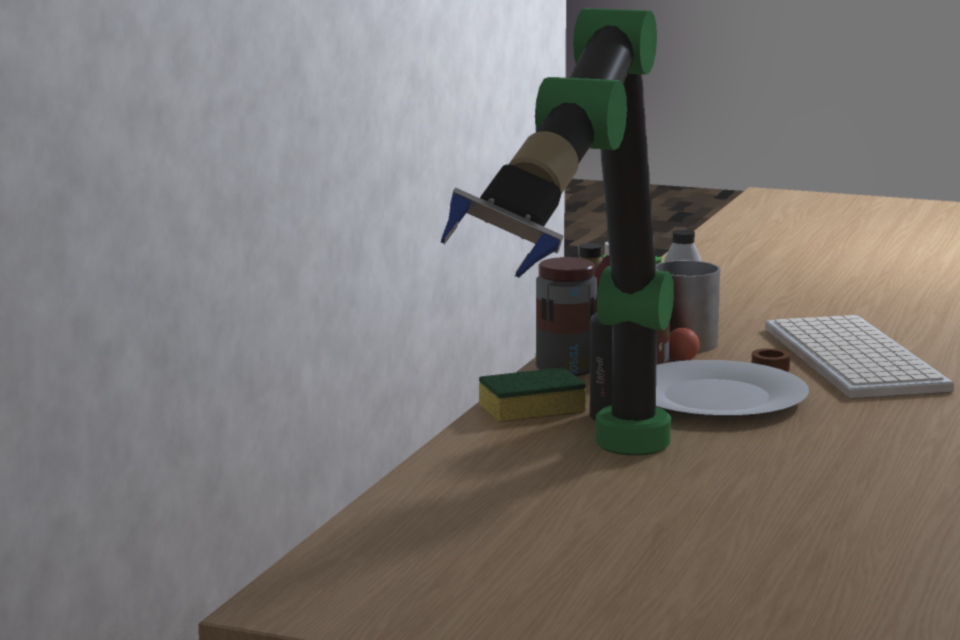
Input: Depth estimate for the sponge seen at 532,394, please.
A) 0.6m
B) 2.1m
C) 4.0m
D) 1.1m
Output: B
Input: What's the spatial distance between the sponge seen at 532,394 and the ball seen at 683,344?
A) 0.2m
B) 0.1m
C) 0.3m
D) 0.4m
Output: C
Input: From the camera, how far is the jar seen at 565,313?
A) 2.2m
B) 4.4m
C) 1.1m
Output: A
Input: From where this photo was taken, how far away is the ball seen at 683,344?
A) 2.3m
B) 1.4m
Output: A
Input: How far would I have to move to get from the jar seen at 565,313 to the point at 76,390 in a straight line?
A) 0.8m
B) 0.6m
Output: B
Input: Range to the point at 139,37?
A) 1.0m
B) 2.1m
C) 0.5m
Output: B
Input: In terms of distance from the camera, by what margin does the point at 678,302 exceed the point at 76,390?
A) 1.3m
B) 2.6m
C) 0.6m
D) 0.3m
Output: D
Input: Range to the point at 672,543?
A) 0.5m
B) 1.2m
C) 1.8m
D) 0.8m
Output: C
